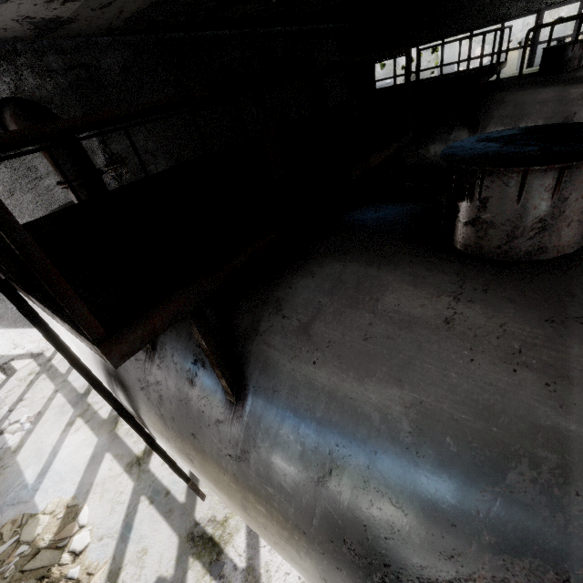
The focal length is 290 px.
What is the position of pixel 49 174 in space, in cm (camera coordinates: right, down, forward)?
(-650, -315, 783)

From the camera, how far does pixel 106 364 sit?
3.25 meters

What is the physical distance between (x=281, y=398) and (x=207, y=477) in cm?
129

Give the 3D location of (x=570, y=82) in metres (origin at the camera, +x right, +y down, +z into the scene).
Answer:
(5.50, -4.12, 5.75)

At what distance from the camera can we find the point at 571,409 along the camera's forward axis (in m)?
1.09

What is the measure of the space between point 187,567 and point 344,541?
11.7 ft

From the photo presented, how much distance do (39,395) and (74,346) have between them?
4700 mm

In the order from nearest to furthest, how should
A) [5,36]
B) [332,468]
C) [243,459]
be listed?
1. [332,468]
2. [243,459]
3. [5,36]

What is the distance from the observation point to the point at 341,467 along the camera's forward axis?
4.91 feet

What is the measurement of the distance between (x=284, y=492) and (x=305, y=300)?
1.16 m

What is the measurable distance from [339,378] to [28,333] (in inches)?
397

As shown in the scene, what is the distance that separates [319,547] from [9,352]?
10.0 metres

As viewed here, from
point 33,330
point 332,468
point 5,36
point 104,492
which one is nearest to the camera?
point 332,468

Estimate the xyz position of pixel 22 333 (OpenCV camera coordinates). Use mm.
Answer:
(-7424, 1168, 8039)

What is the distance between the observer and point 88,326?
1117 mm

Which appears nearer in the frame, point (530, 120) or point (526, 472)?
point (526, 472)

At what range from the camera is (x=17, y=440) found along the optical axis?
605 centimetres

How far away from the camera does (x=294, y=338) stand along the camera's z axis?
180cm

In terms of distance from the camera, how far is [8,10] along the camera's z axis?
17.6 ft

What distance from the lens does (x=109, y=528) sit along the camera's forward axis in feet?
14.2

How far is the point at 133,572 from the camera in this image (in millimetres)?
3830

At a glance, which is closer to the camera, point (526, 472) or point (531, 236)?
point (526, 472)

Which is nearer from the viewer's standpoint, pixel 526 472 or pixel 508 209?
pixel 526 472
